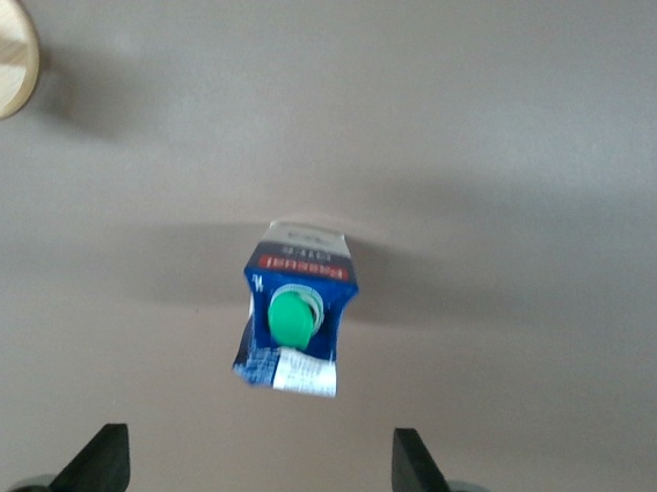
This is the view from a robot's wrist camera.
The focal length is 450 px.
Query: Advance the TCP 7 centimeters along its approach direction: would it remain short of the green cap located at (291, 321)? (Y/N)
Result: Y
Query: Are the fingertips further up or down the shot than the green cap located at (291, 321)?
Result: down
